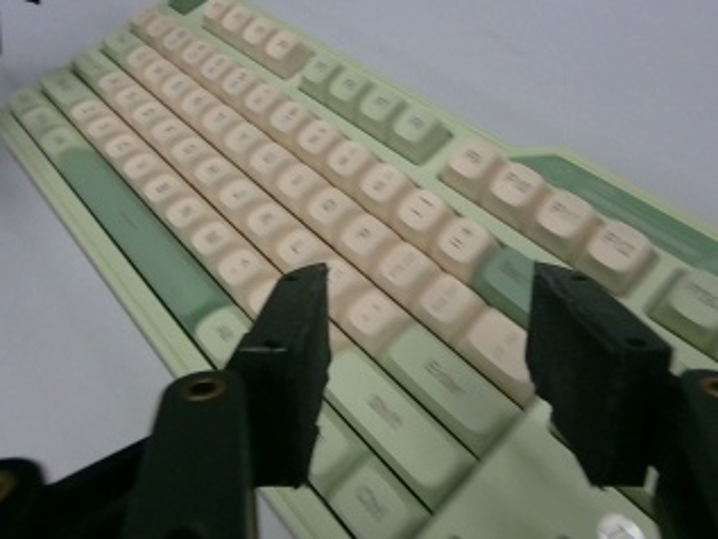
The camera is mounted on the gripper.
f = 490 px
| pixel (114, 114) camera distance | 242 mm. |
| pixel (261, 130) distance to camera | 215 mm. |
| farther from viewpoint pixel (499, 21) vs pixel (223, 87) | Pixel (499, 21). |
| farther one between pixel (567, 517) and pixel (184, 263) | Pixel (184, 263). |
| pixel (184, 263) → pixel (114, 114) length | 109 mm. |
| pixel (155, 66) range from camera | 249 mm. |
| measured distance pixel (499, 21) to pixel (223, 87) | 161 mm. |
